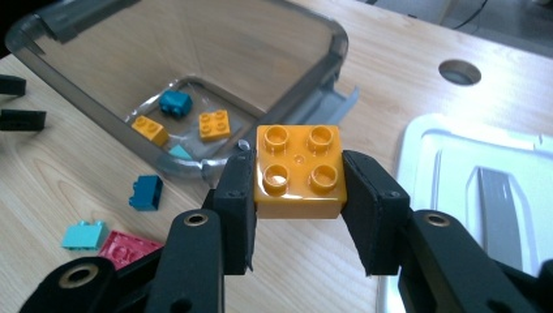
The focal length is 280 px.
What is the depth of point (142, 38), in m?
0.310
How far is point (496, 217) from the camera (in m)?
0.244
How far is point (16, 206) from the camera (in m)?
0.279
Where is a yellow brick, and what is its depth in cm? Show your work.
Location: (150, 128)
Opposite edges: (136, 118), (166, 140)
Span in pixels = sqrt((166 - 136)^2 + (140 - 118)^2) = 37 px
Physical span ≈ 3.8 cm
Distance = focal length * physical span / span in pixels = 280 * 3.8 / 37 = 28.8 cm
